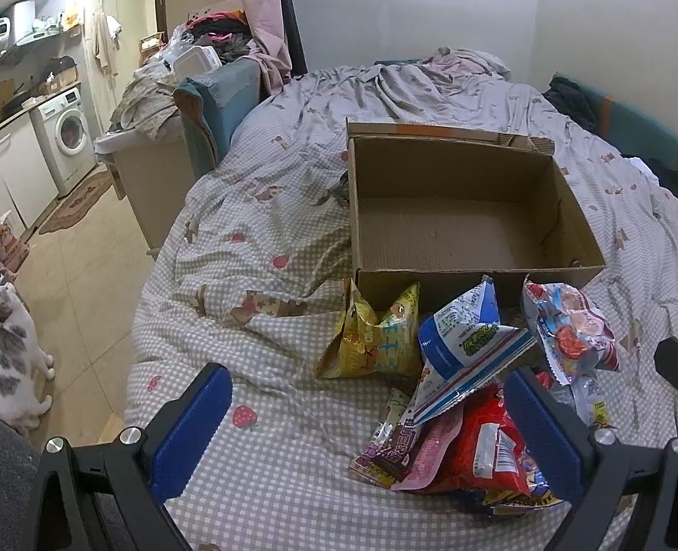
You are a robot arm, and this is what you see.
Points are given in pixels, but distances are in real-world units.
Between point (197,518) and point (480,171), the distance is 0.479 m.
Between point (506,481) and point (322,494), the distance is 0.131 m.
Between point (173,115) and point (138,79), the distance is 0.211 m.
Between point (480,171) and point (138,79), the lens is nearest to point (480,171).
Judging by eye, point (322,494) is 0.197 m from the camera.
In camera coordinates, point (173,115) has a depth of 0.648 m.
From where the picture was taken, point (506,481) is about 0.147 m away.
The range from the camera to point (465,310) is 0.224 m.
